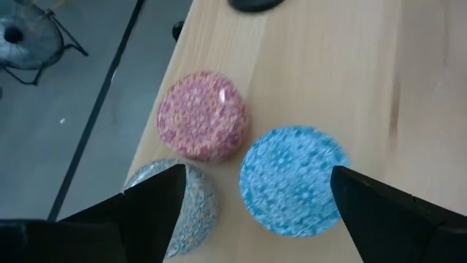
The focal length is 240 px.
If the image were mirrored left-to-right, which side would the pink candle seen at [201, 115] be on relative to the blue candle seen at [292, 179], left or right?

right

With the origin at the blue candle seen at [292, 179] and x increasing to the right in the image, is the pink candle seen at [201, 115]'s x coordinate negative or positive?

negative

